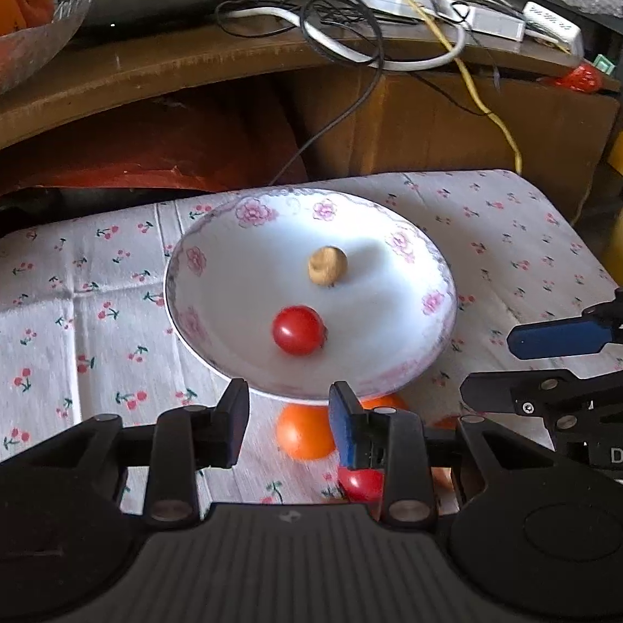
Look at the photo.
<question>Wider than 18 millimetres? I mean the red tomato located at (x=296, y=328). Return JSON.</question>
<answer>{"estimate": true}</answer>
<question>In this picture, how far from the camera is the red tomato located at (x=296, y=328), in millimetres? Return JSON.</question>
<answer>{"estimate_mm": 230}</answer>
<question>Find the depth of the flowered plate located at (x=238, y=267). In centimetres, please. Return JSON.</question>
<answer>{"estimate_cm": 28.5}</answer>
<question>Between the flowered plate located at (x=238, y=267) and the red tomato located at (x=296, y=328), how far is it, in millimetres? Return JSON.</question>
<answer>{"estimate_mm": 78}</answer>
